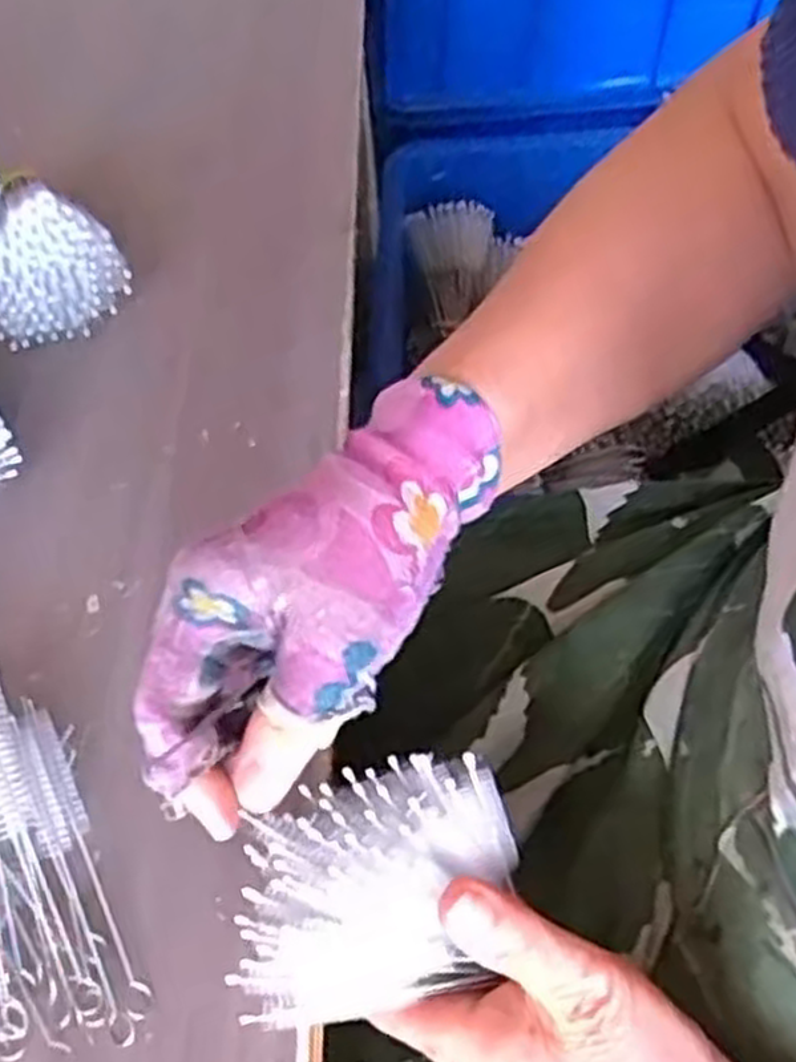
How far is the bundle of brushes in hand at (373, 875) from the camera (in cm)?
30.1
